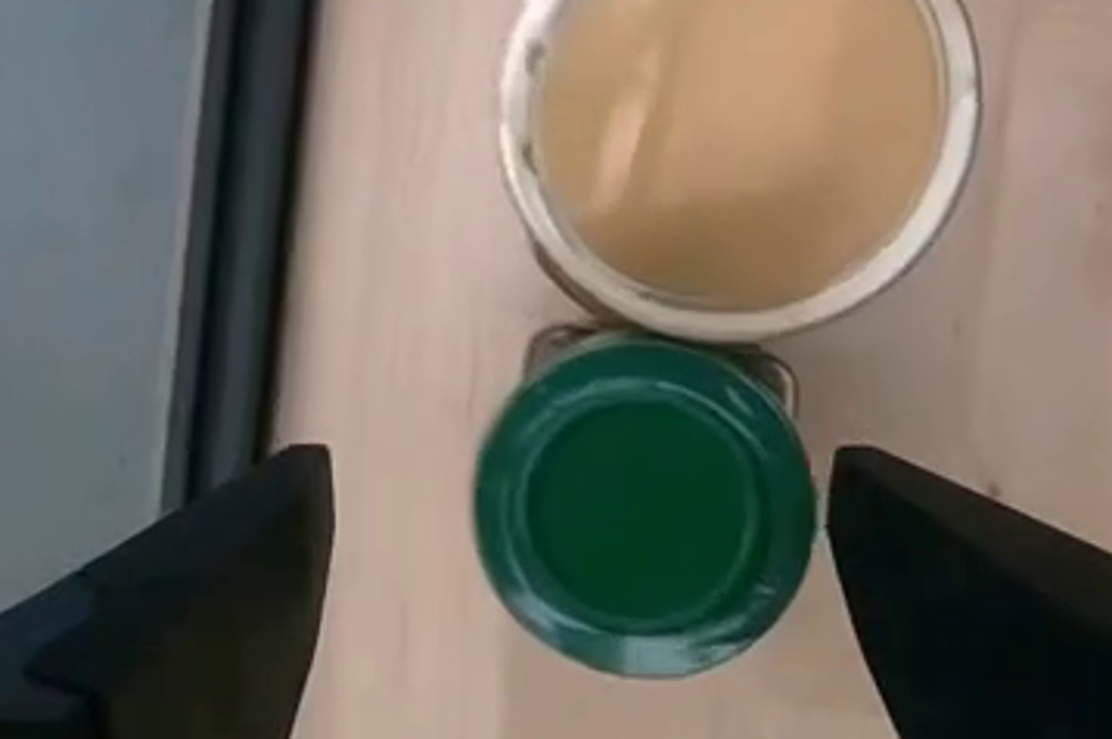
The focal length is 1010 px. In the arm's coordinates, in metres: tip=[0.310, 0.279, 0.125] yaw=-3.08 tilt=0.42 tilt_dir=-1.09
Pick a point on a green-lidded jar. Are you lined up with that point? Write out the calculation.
Green-lidded jar: pixel (650, 510)
Going straight down, the gripper lands at: (602, 478)
Error right in the image ≈ 0.006 m
Error up in the image ≈ -0.004 m
Image right, in the arm's axes = (cos(yaw), sin(yaw)) = (cos(-3.08), sin(-3.08)) = (-0.998, -0.062)
Image up, in the arm's axes = (-sin(yaw), cos(yaw)) = (0.062, -0.998)
Move = error right × image right + error up × image up = 0.006 × (-0.998, -0.062) + (-0.004) × (0.062, -0.998) = (-0.006, 0.004) m
Goal = tip + move = (0.310, 0.279) + (-0.006, 0.004) = (0.304, 0.283) m
Length of the move = √((-0.006)² + 0.004²) = 0.007 m
Lined up (within 0.02 m)? 0.007 < 0.02, so yes
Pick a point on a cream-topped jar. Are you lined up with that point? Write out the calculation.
Cream-topped jar: pixel (743, 107)
Going straight down, the gripper lands at: (602, 478)
Error right in the image ≈ 0.017 m
Error up in the image ≈ 0.045 m
Image right, in the arm's axes = (cos(yaw), sin(yaw)) = (cos(-3.08), sin(-3.08)) = (-0.998, -0.062)
Image up, in the arm's axes = (-sin(yaw), cos(yaw)) = (0.062, -0.998)
Move = error right × image right + error up × image up = 0.017 × (-0.998, -0.062) + 0.045 × (0.062, -0.998) = (-0.014, -0.046) m
Goal = tip + move = (0.310, 0.279) + (-0.014, -0.046) = (0.296, 0.233) m
Length of the move = √((-0.014)² + (-0.046)²) = 0.048 m
Lined up (within 0.02 m)? 0.048 ≥ 0.02, so no
